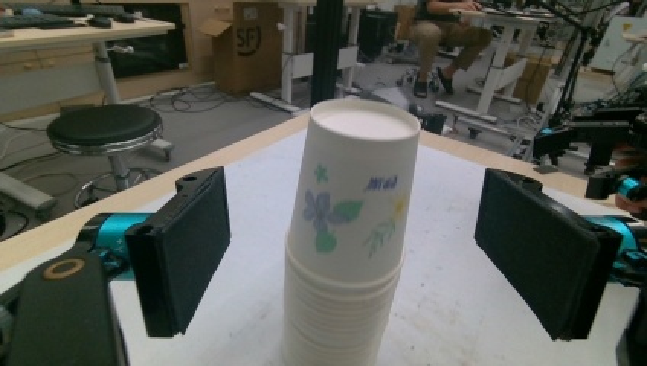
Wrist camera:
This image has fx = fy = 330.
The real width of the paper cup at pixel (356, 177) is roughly 5.5 cm.
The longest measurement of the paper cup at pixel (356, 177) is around 9.3 cm.
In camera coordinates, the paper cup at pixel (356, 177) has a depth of 14.6 cm.
